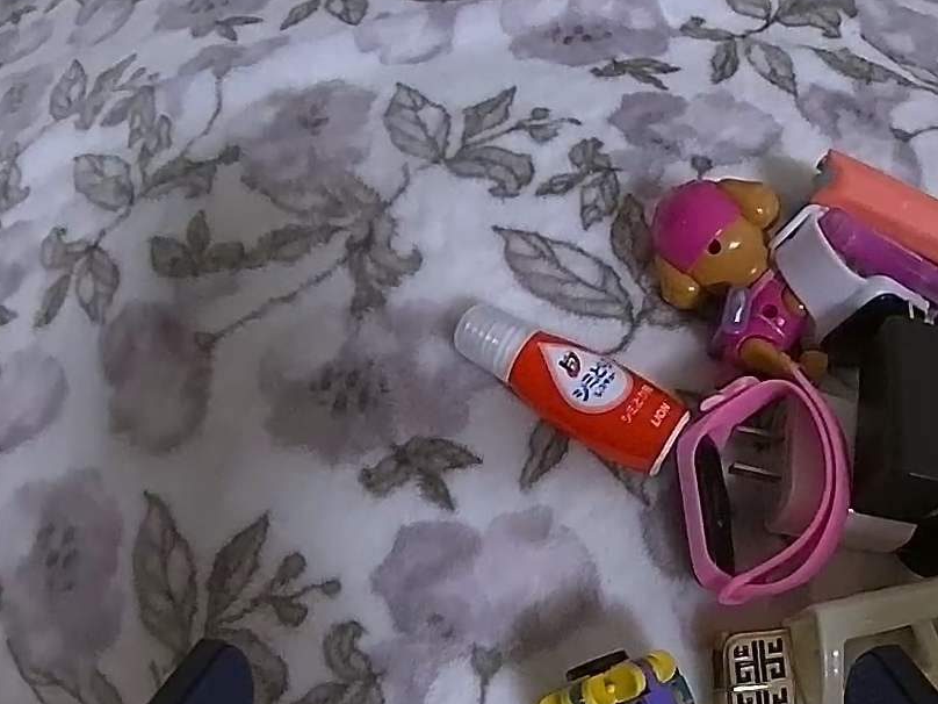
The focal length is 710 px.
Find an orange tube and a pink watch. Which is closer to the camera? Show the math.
Orange tube: pixel (604, 407), depth ≈ 20.2 cm
Pink watch: pixel (817, 486), depth ≈ 18.0 cm
Depths: 18.0 < 20.2
Closer to the camera: pink watch
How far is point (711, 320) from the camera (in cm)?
23.4
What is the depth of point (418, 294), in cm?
23.6
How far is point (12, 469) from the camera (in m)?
0.211
